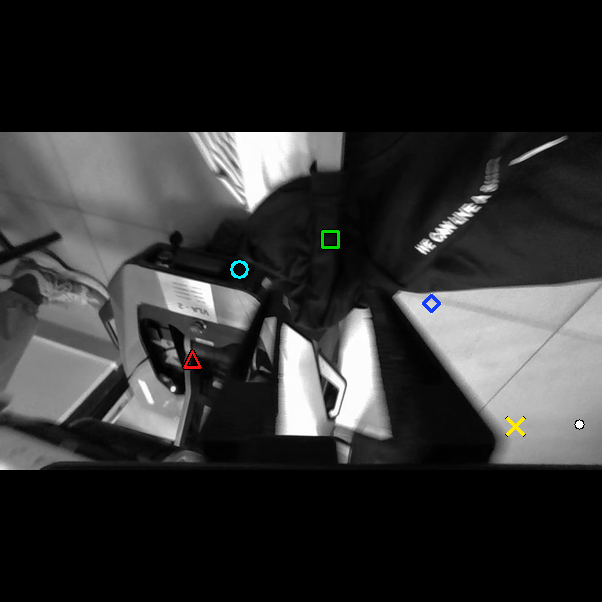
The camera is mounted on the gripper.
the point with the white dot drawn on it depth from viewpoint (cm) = 81.7
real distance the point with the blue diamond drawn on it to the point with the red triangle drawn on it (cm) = 55.0
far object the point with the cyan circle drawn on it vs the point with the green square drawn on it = point with the cyan circle drawn on it
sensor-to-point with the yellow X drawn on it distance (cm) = 89.9
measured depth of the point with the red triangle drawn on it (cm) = 64.8
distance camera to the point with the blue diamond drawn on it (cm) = 70.3
